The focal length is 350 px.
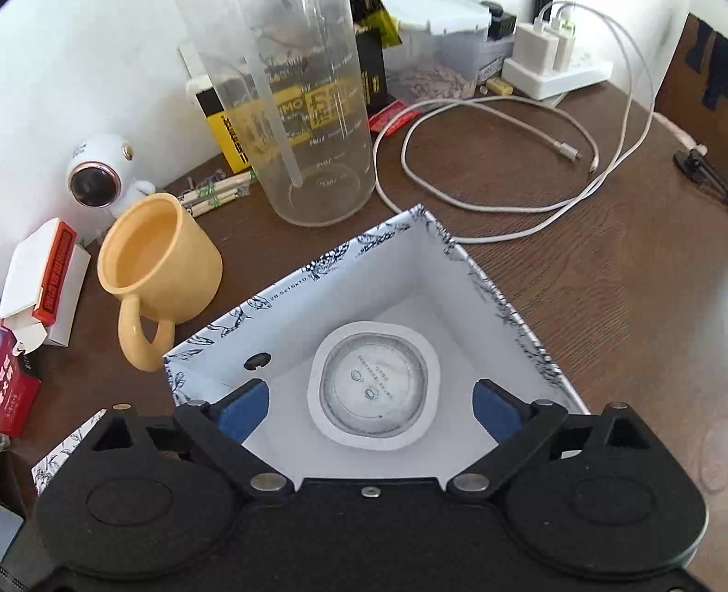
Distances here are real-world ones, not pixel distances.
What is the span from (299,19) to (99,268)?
0.233 meters

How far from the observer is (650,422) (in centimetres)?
18.3

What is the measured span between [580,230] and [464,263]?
0.182m

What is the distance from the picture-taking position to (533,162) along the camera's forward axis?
296 millimetres

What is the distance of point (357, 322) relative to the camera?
212 millimetres

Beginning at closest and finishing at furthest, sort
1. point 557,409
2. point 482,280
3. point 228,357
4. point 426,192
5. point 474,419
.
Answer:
point 557,409, point 482,280, point 228,357, point 474,419, point 426,192

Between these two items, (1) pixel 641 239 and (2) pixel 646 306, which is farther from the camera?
(1) pixel 641 239

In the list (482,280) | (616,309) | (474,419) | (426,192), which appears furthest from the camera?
(426,192)

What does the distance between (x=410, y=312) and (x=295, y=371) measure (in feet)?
0.291

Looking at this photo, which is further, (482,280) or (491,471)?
(482,280)

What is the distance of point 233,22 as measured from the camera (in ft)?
0.434

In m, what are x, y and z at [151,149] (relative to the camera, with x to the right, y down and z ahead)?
(-0.243, -0.166, 0.311)

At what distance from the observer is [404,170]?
1.007 ft

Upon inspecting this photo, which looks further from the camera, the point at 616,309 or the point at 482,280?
the point at 616,309

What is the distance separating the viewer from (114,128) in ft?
0.871

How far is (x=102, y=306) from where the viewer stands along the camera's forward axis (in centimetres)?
29.0

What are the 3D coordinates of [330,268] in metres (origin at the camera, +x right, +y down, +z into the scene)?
(-0.016, -0.013, 0.169)

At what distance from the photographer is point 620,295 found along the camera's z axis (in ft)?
0.750

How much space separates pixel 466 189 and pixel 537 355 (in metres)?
0.197

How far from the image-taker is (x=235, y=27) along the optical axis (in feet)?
0.446

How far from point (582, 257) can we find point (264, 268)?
0.270 metres

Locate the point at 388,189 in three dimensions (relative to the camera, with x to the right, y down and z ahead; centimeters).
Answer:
(2.2, -9.6, 29.9)

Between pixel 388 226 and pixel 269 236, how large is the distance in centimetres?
16.1
